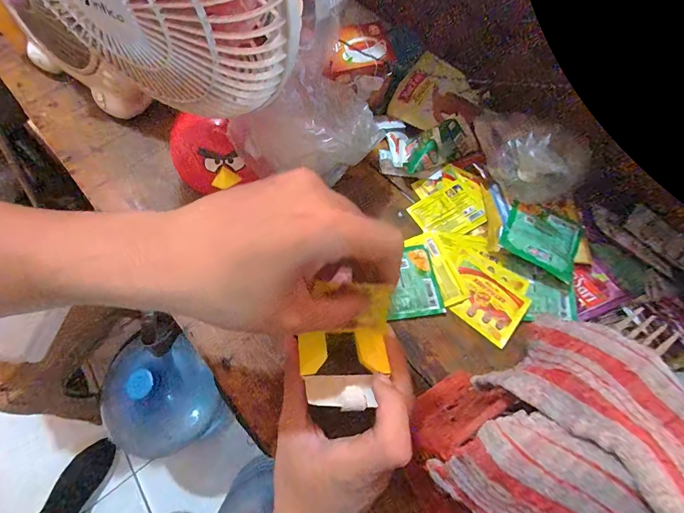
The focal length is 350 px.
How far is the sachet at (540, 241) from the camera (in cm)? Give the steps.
Opposite edges: (504, 220), (575, 257)
Real size ~ 8.4 cm
Size in the image = sqrt((575 - 504)**2 + (257 - 220)**2) = 80 px
Distance from the camera = focal length * real size / size in the image = 350 * 8.4 / 80 = 36.8 cm
